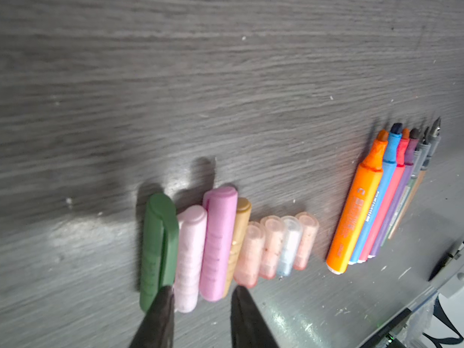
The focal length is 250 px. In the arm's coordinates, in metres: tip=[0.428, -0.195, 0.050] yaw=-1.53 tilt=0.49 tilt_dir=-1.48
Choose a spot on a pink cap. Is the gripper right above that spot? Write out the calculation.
Pink cap: at (220, 198)
Spot straight below the gripper: (177, 265)
Error right in the image: about 0.022 m
Error up in the image: about 0.025 m
Image right, in the arm's axes = (cos(yaw), sin(yaw)) = (cos(-1.53), sin(-1.53)) = (0.041, -0.999)
Image up, in the arm's axes = (-sin(yaw), cos(yaw)) = (0.999, 0.041)
Move = error right * image right + error up * image up = 0.022 * (0.041, -0.999) + 0.025 * (0.999, 0.041) = (0.026, -0.021) m
Target = tip + move = (0.428, -0.195) + (0.026, -0.021) = (0.454, -0.216) m
Distance to move = sqrt(0.026^2 + (-0.021)^2) = 0.033 m
Lined up (within 0.02 m)? 0.033 >= 0.02, so no
